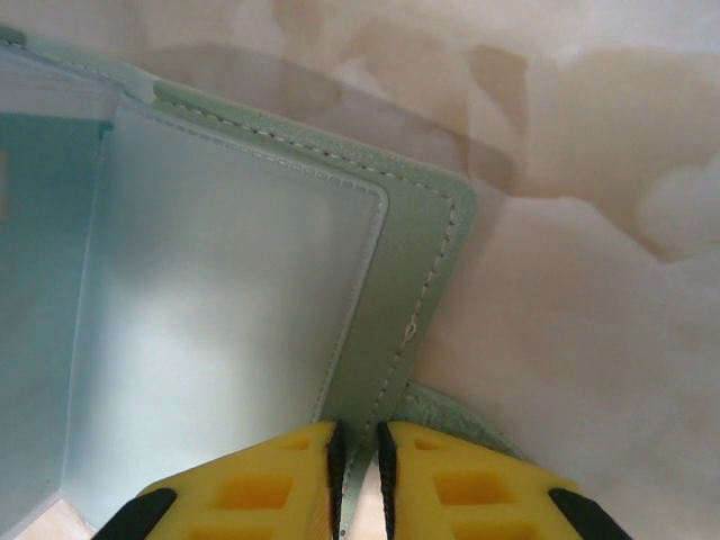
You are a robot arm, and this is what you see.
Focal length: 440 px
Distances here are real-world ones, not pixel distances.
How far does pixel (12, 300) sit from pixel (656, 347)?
Roughly 11.9 cm in a straight line.
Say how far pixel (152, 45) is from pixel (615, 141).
Around 8.6 cm, point to point.
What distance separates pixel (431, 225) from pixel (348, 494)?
Approximately 6.3 cm.
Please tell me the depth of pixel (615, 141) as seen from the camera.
Approximately 6.9 cm.
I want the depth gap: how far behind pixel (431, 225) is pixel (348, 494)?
2.0 cm.
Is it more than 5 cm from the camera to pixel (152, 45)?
Yep.
